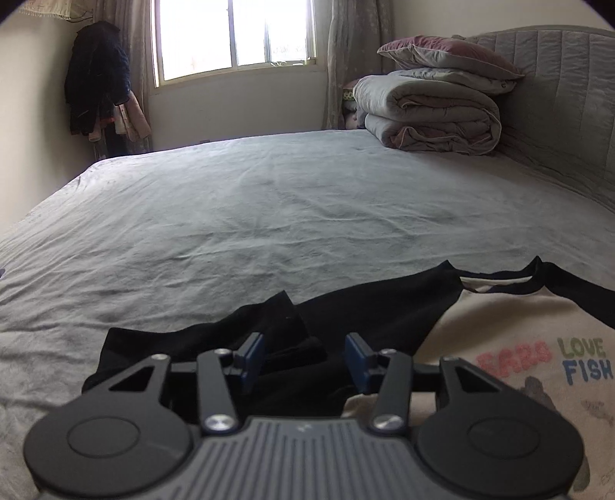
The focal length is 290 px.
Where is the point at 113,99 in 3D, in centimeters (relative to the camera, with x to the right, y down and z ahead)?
(-139.5, -126.1, 148.1)

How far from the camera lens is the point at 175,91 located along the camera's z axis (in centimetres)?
187.4

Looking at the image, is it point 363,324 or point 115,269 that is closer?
point 363,324

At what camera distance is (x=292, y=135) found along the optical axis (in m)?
1.234

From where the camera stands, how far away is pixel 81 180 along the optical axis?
96.5 centimetres

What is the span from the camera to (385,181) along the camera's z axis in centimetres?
58.7

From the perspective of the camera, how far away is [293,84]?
1.990m

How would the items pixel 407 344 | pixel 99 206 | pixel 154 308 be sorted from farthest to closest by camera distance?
pixel 99 206, pixel 154 308, pixel 407 344

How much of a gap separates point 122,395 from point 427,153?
1.015 metres

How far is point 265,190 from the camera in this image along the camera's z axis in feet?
1.828

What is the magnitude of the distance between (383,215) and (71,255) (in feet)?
1.770

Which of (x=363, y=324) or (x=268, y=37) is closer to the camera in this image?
(x=363, y=324)

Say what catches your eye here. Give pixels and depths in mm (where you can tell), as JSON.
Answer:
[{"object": "headboard", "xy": [569, 96]}, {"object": "grey bed", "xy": [269, 200], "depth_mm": 512}, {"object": "folded quilt", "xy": [431, 115], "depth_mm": 825}]

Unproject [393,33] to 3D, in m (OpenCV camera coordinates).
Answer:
(0.753, -2.001, 1.708)

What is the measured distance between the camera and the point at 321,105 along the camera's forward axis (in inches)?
82.70

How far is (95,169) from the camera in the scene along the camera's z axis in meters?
1.080

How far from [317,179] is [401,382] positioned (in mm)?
580

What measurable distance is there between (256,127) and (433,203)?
2.068 m
